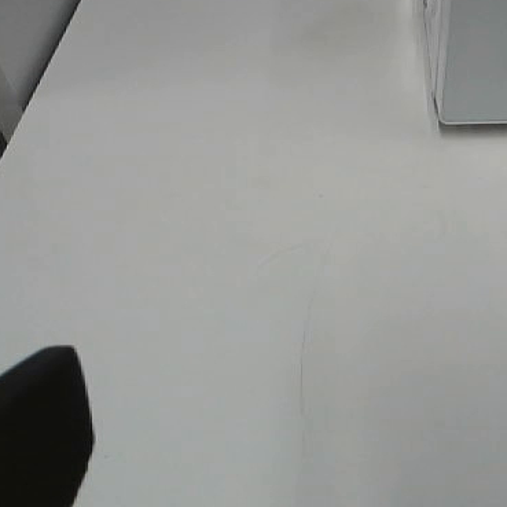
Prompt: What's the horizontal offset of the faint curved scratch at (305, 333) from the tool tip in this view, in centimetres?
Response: Left 2.7 centimetres

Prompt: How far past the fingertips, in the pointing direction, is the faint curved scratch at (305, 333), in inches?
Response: 10.9 inches

